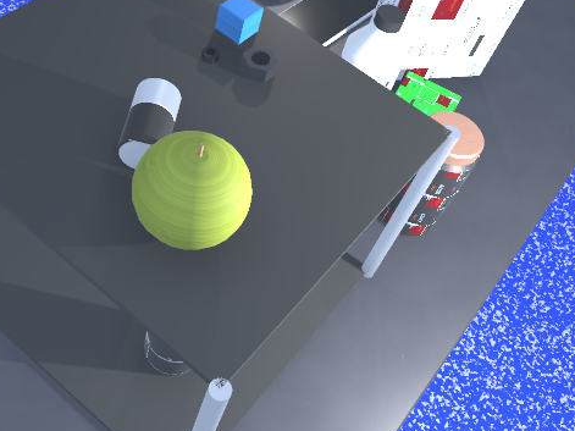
What's the camera depth reading for point (394, 7)?
A) 0.51 m
B) 0.79 m
C) 0.33 m
Answer: B) 0.79 m
What's the camera depth reading for the battery at (148, 119)?
A) 0.29 m
B) 0.17 m
C) 0.51 m
D) 0.10 m
Answer: C) 0.51 m
What's the camera depth reading for point (292, 210)?
A) 0.26 m
B) 1.08 m
C) 0.53 m
Answer: C) 0.53 m
What's the camera depth reading for the cube at (238, 17)?
A) 0.17 m
B) 0.60 m
C) 0.09 m
D) 0.32 m
Answer: B) 0.60 m
